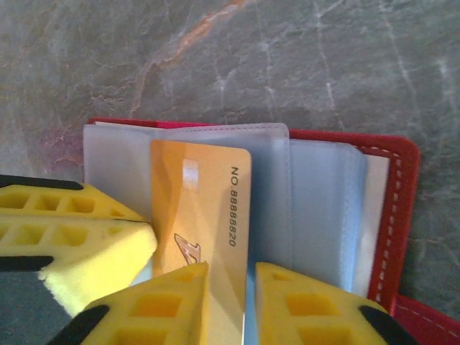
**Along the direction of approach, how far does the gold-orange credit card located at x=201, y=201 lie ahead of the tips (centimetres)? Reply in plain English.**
In the pointing direction, the distance still to close between the jaws and the gold-orange credit card located at x=201, y=201 is 1.2 centimetres.

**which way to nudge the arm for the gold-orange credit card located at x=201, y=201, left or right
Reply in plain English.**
The gold-orange credit card located at x=201, y=201 is positioned to the gripper's left.

